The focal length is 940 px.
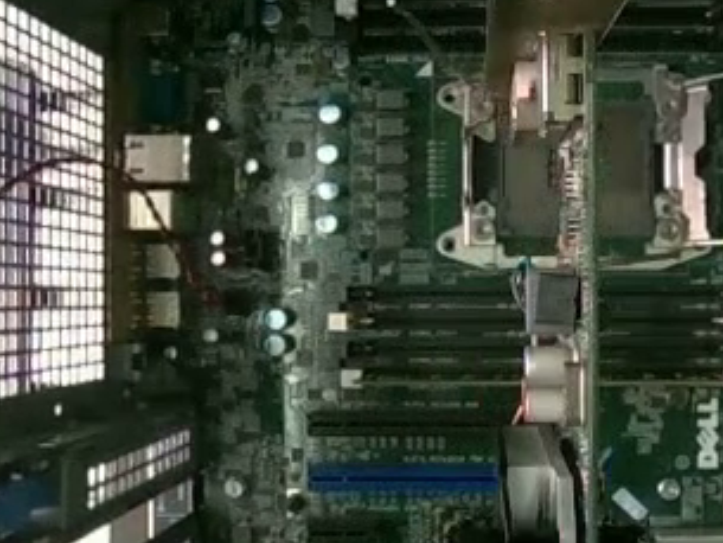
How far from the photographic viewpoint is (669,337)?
335 mm

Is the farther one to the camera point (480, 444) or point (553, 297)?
point (480, 444)

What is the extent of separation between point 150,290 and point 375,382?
0.292 ft

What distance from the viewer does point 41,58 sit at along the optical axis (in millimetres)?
296

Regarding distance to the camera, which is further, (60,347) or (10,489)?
(60,347)

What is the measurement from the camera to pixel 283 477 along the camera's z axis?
363mm

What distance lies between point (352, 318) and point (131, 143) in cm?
9.9

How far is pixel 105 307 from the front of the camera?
0.334 m

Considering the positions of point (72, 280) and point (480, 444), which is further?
point (480, 444)

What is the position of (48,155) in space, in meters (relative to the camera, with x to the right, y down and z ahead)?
(-0.094, -0.035, 0.300)

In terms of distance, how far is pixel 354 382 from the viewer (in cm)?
33.8

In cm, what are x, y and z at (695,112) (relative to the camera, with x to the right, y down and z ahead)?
(12.1, -5.8, 32.7)

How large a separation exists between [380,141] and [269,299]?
7.4 centimetres

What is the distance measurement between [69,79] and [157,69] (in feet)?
0.186

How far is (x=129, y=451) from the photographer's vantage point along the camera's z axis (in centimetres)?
30.5

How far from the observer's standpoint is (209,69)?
0.371 m

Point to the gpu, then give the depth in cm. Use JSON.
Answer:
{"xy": [546, 413], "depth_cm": 15.5}

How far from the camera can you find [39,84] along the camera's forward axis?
29.4 centimetres
